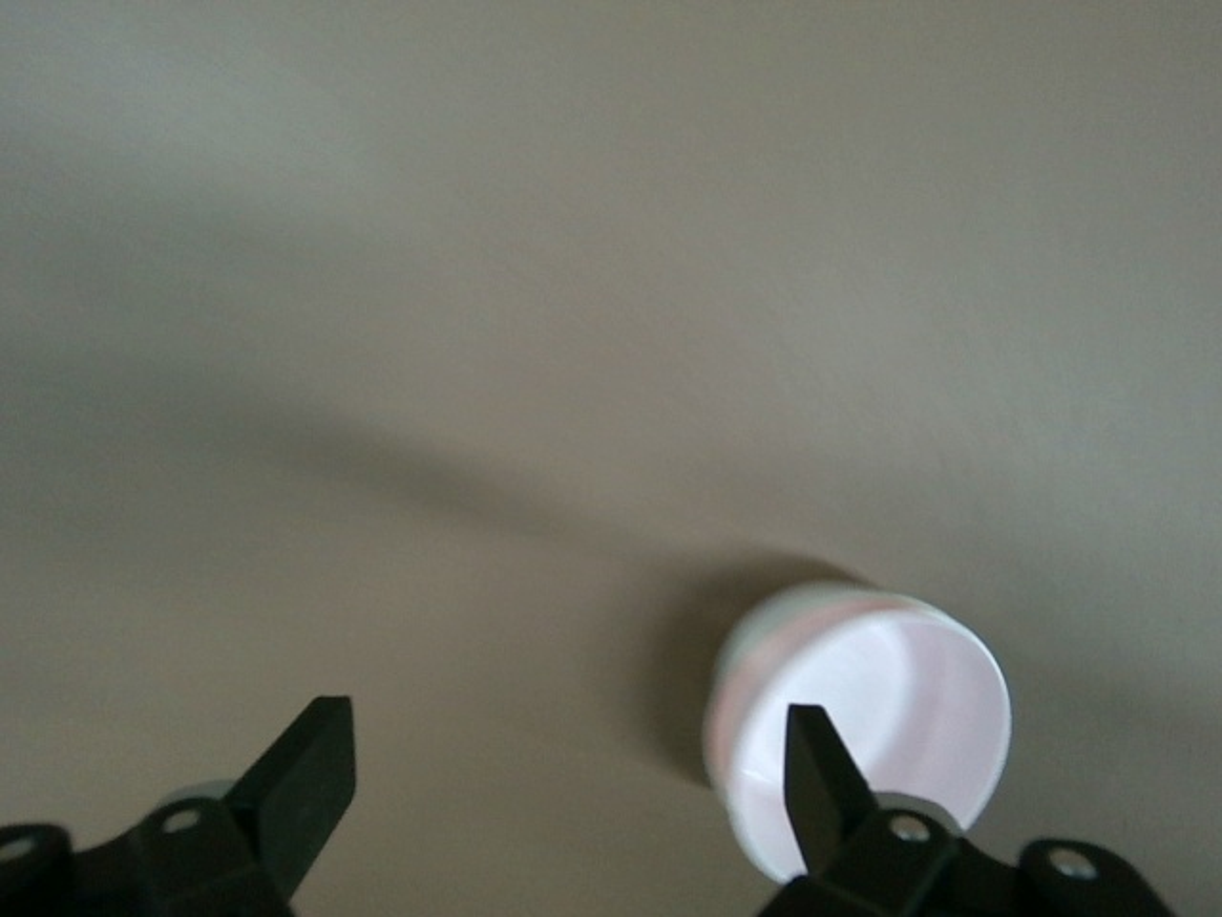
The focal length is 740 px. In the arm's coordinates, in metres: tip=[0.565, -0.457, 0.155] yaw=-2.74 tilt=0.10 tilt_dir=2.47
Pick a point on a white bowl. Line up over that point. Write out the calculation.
White bowl: at (909, 686)
Spot straight below the gripper: (575, 551)
Error right in the picture ≈ 0.139 m
Error up in the picture ≈ -0.057 m
Picture right, in the arm's axes = (cos(yaw), sin(yaw)) = (cos(-2.74), sin(-2.74)) = (-0.920, -0.391)
Picture up, in the arm's axes = (-sin(yaw), cos(yaw)) = (0.391, -0.920)
Move = error right × picture right + error up × picture up = 0.139 × (-0.920, -0.391) + (-0.057) × (0.391, -0.920) = (-0.150, -0.002) m
Goal = tip + move = (0.565, -0.457) + (-0.150, -0.002) = (0.415, -0.459) m
Length of the move = √((-0.150)² + (-0.002)²) = 0.150 m
Already lined up (within 0.02 m)? 0.150 ≥ 0.02, so no
